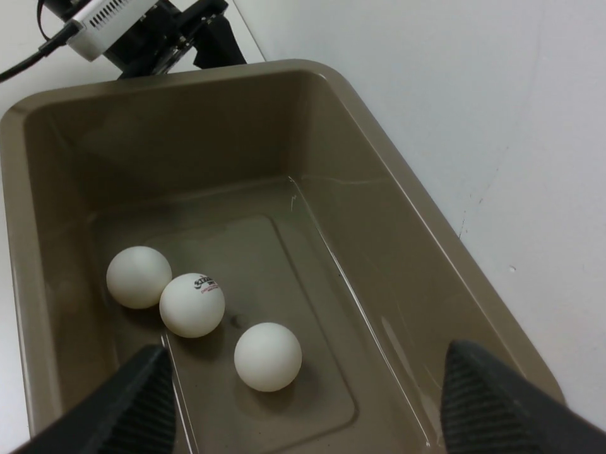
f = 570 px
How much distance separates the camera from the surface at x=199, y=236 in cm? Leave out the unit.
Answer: 41.0
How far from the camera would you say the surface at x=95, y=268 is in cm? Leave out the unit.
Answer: 37.9
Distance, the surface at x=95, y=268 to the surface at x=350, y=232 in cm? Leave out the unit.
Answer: 17.4
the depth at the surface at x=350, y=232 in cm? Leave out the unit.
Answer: 39.5
